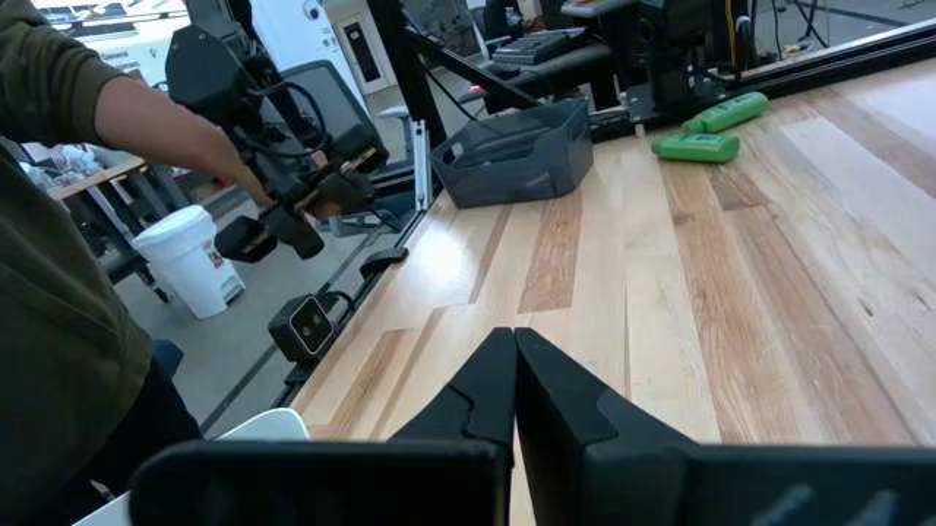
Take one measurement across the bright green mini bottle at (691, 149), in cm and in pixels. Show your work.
Physical span ≈ 9.5 cm
Edges: (653, 149), (739, 149)
Span in the image = 739 - 653 = 86 px
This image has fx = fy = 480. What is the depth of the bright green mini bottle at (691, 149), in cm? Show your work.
Depth = focal length * physical span / span in the image = 480 * 9.5 / 86 = 53.0 cm
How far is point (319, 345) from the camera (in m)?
0.443
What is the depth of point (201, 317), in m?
2.924
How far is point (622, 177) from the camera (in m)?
0.576
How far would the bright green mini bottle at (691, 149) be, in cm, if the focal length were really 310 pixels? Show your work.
Depth = focal length * physical span / span in the image = 310 * 9.5 / 86 = 34.2 cm
